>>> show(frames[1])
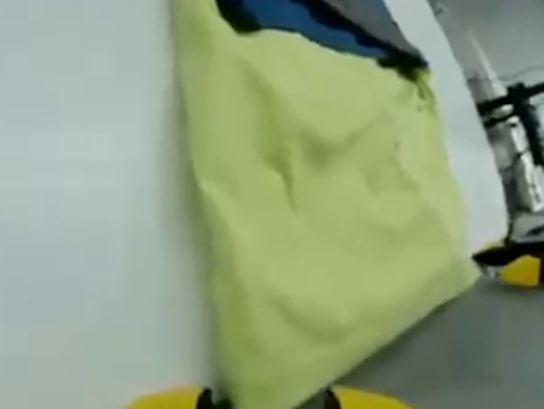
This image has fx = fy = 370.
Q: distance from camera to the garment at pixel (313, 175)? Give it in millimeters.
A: Around 185 millimeters.
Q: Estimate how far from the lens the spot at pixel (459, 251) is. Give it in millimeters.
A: About 323 millimeters from the camera.
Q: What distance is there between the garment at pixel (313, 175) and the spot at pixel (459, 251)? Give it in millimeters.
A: Somewhere around 220 millimeters.
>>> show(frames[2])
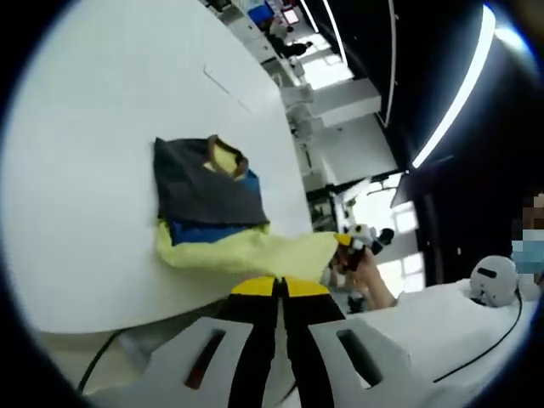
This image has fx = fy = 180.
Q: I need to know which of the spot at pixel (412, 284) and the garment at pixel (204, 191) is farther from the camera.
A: The spot at pixel (412, 284).
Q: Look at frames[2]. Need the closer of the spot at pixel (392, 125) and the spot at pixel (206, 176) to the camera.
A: The nearer one is the spot at pixel (206, 176).
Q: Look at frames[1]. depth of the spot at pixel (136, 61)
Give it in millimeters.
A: That's 137 millimeters.
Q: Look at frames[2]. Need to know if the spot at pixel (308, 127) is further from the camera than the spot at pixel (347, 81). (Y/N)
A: N
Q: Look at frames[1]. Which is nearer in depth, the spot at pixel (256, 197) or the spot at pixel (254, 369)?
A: Going with the spot at pixel (254, 369).
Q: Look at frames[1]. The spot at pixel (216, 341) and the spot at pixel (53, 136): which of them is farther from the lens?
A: The spot at pixel (216, 341) is farther.
